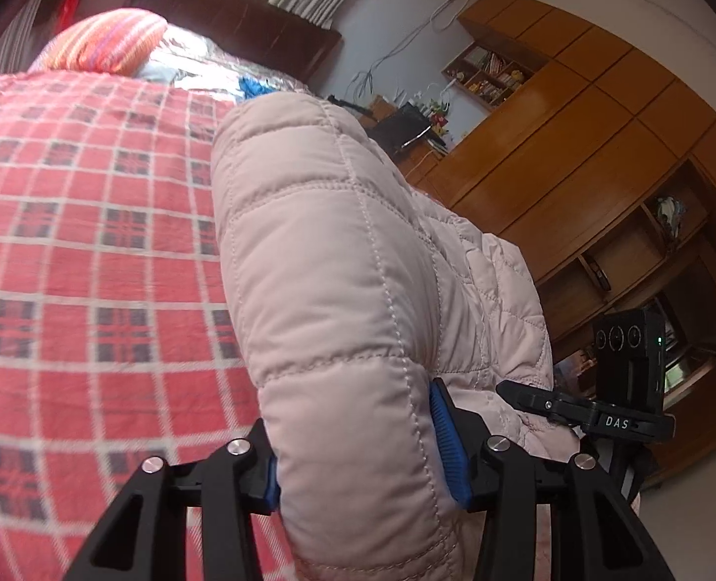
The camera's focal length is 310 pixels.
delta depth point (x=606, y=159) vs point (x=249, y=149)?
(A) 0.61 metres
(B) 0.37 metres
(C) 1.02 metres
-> C
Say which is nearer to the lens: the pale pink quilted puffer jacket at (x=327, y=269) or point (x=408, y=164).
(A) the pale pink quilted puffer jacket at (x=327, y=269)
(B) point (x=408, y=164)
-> A
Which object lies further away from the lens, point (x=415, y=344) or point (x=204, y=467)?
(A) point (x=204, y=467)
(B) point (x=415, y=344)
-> B
